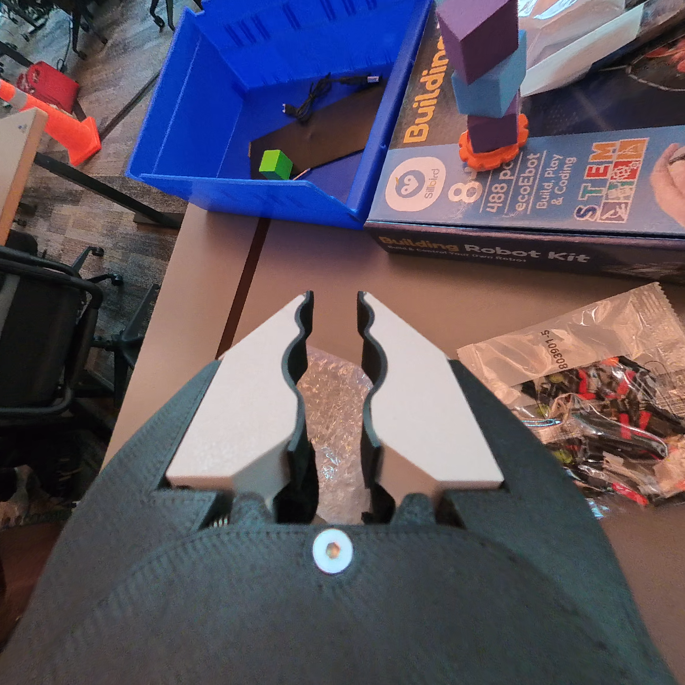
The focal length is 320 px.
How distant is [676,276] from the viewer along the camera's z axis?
7.48 inches

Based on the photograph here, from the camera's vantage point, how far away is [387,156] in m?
0.250

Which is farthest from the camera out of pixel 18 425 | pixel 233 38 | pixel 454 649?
pixel 18 425

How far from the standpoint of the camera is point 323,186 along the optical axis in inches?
13.56

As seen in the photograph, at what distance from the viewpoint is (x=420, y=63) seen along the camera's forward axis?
0.247 metres

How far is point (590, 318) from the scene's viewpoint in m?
0.218

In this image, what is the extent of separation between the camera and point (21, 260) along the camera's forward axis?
1047mm

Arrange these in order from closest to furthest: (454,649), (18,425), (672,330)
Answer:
(454,649) < (672,330) < (18,425)

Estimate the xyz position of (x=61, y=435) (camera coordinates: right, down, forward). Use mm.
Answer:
(-1527, 501, 1706)

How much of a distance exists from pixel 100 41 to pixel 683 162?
4.348m

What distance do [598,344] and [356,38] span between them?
0.363 meters

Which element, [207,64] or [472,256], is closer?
[472,256]

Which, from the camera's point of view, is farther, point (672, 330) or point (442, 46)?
point (442, 46)

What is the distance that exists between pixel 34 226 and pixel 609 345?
4.037m

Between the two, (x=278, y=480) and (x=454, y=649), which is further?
(x=278, y=480)

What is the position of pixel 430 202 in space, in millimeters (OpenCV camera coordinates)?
(62, -101, 227)

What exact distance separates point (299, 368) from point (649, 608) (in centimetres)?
24.9

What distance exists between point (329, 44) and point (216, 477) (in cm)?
43.8

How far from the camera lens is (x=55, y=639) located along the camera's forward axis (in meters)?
0.044

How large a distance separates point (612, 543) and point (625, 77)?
27.3cm

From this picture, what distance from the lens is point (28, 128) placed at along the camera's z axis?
40.59 inches

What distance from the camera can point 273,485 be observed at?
0.236 ft

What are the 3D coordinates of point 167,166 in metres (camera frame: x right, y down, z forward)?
(-0.219, -0.219, 0.384)
